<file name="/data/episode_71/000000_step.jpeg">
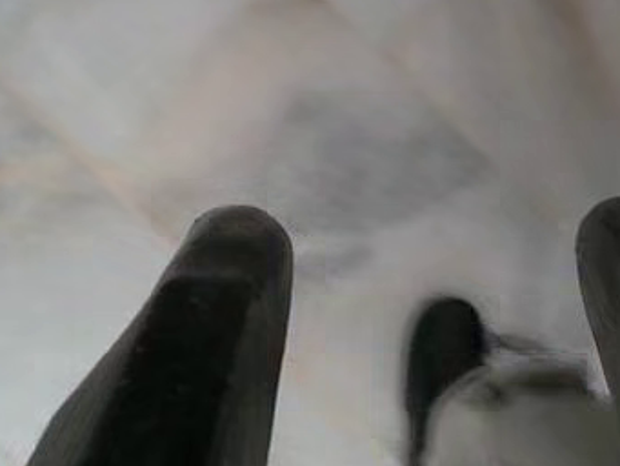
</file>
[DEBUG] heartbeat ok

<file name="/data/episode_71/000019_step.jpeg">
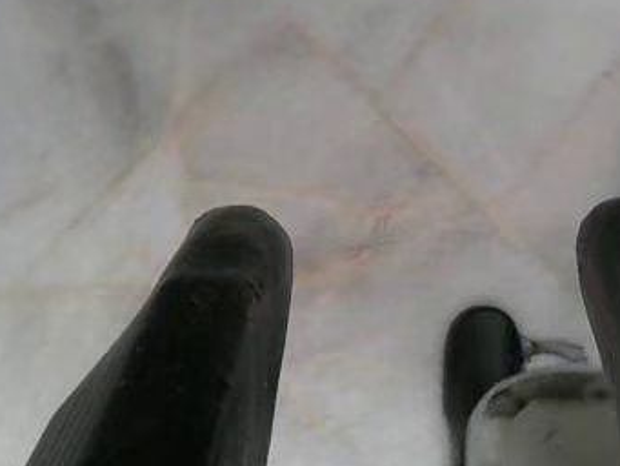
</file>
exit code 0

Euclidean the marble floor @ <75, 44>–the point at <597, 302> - 64.4 cm.
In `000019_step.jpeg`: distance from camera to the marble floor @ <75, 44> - 66.5 cm.
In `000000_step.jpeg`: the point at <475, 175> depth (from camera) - 63.8 cm.
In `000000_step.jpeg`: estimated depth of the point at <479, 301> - 63.6 cm.
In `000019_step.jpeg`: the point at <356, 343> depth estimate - 64.0 cm.
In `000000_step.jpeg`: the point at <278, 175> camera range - 65.1 cm.
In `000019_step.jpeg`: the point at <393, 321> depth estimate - 63.8 cm.
